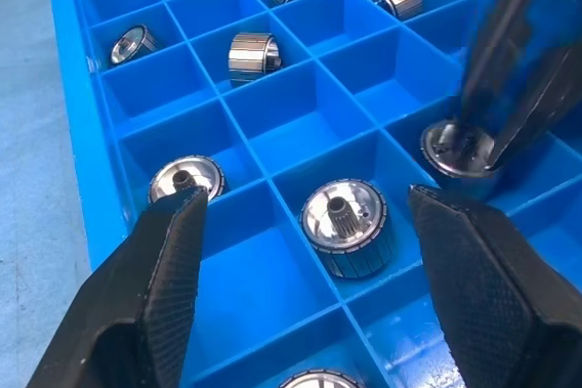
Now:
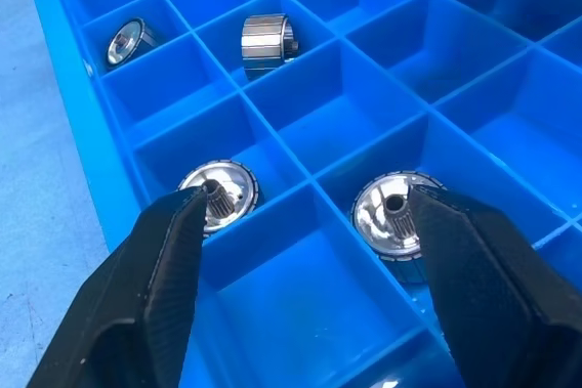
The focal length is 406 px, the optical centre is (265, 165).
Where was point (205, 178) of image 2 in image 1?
[178, 169]
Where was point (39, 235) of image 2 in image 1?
[31, 211]
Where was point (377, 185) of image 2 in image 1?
[326, 189]
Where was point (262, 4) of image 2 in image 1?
[253, 23]
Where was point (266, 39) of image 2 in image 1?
[251, 54]
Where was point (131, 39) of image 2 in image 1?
[133, 43]
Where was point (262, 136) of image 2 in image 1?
[236, 139]
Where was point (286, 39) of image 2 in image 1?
[269, 56]
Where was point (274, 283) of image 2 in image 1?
[231, 267]
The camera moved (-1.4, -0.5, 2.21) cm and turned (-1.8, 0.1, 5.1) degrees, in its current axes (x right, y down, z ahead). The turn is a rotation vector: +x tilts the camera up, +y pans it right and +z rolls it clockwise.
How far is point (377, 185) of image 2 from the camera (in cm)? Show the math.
In image 1: (326, 189)
Lens distortion: small
Corrected for the turn = (326, 189) rotated by (1.8, -0.1, -5.1) degrees = (327, 171)
Disparity in x = 327 - 377 = -50 px
Pixels from centre = 327 - 265 = 62 px
Depth = (focal length * move right - pixels from centre * move ahead) / disparity = (406 * (-1.4) - 62 * 2.21) / (-50) = (-568.4 - 137.02) / (-50) = -705.42 / (-50) = 14.1 cm
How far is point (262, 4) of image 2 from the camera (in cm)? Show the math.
In image 1: (253, 23)
Lens distortion: small
Corrected for the turn = (253, 23) rotated by (1.8, -0.1, -5.1) degrees = (239, 10)
Disparity in x = 239 - 262 = -23 px
Pixels from centre = 239 - 265 = -26 px
Depth = (focal length * move right - pixels from centre * move ahead) / disparity = (406 * (-1.4) - (-26) * 2.21) / (-23) = (-568.4 - (-57.46)) / (-23) = -510.94 / (-23) = 22.2 cm
